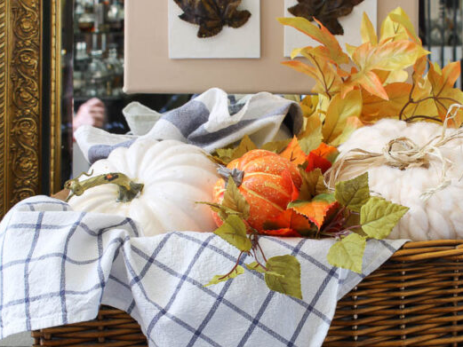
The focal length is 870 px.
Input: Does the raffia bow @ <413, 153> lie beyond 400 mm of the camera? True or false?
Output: true
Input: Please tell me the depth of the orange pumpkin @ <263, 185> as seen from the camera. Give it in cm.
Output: 88.1
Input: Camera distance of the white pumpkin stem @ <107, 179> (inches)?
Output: 36.1
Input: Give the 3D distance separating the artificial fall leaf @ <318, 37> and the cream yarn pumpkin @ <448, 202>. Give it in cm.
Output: 30.2
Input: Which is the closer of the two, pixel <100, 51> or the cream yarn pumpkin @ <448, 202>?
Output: cream yarn pumpkin @ <448, 202>
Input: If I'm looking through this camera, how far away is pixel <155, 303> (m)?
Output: 0.818
